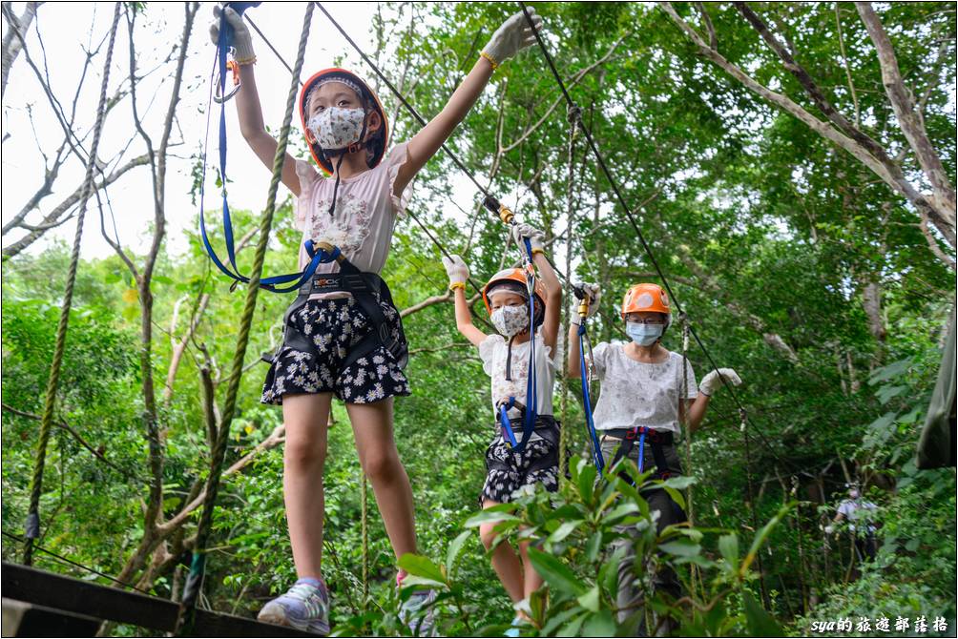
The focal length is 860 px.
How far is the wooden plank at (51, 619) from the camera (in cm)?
147.6
